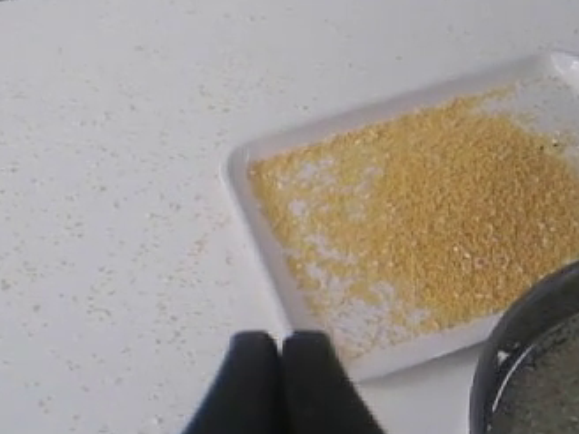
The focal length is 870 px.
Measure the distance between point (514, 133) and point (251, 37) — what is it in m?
0.213

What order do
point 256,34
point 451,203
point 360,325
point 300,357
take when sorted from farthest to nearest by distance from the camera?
point 256,34 → point 451,203 → point 360,325 → point 300,357

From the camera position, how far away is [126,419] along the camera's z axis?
441 mm

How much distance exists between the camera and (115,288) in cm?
49.6

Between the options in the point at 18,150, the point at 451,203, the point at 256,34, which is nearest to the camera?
the point at 451,203

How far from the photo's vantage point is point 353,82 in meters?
0.599

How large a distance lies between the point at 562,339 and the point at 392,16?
301 mm

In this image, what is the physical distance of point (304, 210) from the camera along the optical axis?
1.697 feet

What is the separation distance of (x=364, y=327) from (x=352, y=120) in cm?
15.5

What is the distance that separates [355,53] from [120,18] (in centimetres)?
19.5

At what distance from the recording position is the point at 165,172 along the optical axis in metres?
0.555

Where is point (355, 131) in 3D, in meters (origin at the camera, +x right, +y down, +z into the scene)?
(0.043, -0.055, 0.556)

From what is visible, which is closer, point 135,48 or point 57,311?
point 57,311

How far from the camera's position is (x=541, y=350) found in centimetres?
43.7

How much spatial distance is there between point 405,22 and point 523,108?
0.129m

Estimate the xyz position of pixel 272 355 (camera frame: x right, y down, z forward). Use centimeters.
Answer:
(-0.2, 1.7, 10.7)

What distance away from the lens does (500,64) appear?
0.577 meters

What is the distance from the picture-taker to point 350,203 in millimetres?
517

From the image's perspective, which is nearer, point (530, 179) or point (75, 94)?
point (530, 179)

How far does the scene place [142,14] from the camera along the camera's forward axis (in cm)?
67.9

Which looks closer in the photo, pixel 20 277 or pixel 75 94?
pixel 20 277

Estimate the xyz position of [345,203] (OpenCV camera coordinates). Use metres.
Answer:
(0.033, -0.008, 0.518)

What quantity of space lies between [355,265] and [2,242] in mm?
215
